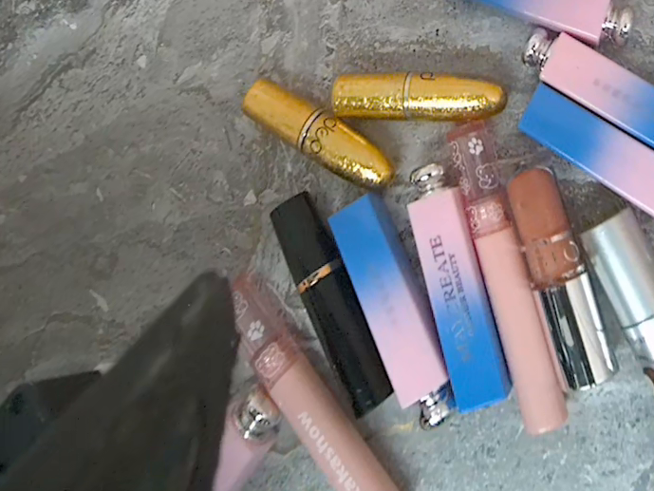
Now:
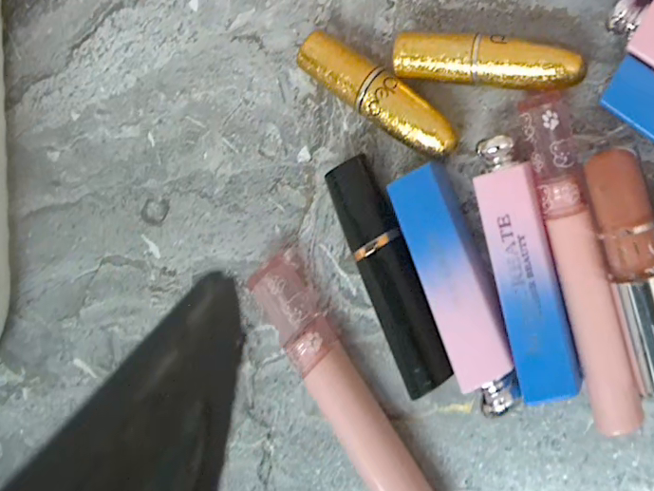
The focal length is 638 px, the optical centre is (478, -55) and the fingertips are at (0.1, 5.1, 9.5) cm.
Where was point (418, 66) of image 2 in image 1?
[355, 105]
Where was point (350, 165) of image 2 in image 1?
[294, 203]
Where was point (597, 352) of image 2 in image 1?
[523, 356]
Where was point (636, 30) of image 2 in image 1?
[547, 61]
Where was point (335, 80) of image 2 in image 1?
[279, 124]
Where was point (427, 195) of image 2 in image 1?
[366, 225]
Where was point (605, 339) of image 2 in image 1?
[529, 343]
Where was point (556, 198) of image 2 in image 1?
[483, 217]
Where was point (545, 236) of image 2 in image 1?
[473, 253]
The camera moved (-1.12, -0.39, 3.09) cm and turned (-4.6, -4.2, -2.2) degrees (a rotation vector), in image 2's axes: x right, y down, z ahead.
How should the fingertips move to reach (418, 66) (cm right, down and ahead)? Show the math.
Same point in image 1: (355, 105)
Lens distortion: small, but non-square pixels can throw off triangulation
Estimated depth ≈ 25.2 cm
Right of the camera ≈ -2.4 cm
Down from the camera ≈ 4.5 cm
From the fingertips = (right, down, depth) - fingertips = (-2.4, 4.5, 25.2) - (0.1, 5.1, 9.5) = (-2.5, -0.6, 15.7) cm
Between the fingers? no
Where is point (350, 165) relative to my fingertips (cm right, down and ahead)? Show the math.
Same point in image 1: (294, 203)
Lens distortion: small, but non-square pixels can throw off triangulation
Estimated depth ≈ 25.1 cm
Right of the camera ≈ -5.0 cm
Down from the camera ≈ 8.1 cm
From the fingertips = (right, down, depth) - fingertips = (-5.0, 8.1, 25.1) - (0.1, 5.1, 9.5) = (-5.1, 3.0, 15.6) cm
Between the fingers? no
